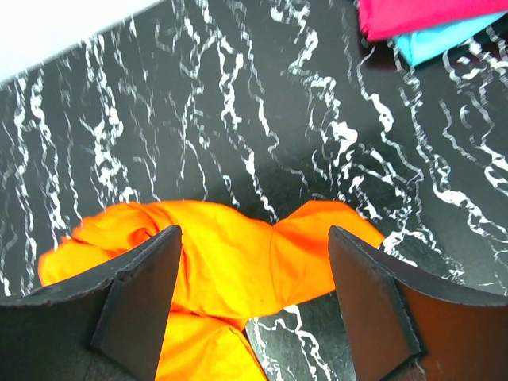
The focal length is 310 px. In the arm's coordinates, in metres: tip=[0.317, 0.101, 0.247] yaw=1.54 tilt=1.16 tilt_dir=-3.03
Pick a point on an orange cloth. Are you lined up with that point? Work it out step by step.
Orange cloth: at (246, 267)
Going straight down, the gripper lands at: (311, 258)
Offset right in the image ~ -0.075 m
Offset up in the image ~ -0.009 m
Image right, in the arm's axes = (cos(yaw), sin(yaw)) = (cos(1.54), sin(1.54)) = (0.031, 1.000)
Image up, in the arm's axes = (-sin(yaw), cos(yaw)) = (-1.000, 0.031)
Move = offset right * image right + offset up * image up = -0.075 * (0.031, 1.000) + (-0.009) * (-1.000, 0.031) = (0.007, -0.075) m
Goal = tip + move = (0.317, 0.101) + (0.007, -0.075) = (0.324, 0.026) m
Length of the move = sqrt(0.007**2 + (-0.075)**2) = 0.075 m
Lined up (within 0.02 m)? 0.075 >= 0.02, so no
